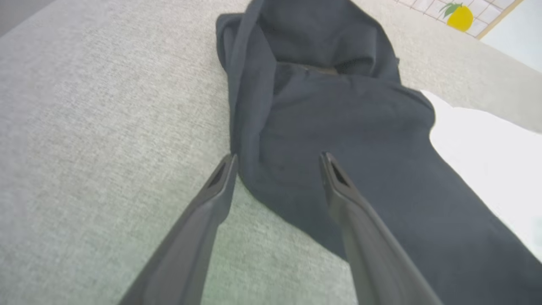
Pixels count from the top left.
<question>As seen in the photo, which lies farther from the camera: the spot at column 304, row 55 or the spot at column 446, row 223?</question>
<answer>the spot at column 304, row 55</answer>
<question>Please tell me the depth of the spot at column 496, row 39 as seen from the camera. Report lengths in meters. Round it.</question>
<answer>roughly 0.73 m</answer>
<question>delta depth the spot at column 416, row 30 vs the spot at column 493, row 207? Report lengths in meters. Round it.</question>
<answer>roughly 0.10 m</answer>
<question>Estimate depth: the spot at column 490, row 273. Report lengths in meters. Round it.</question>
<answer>roughly 0.12 m</answer>
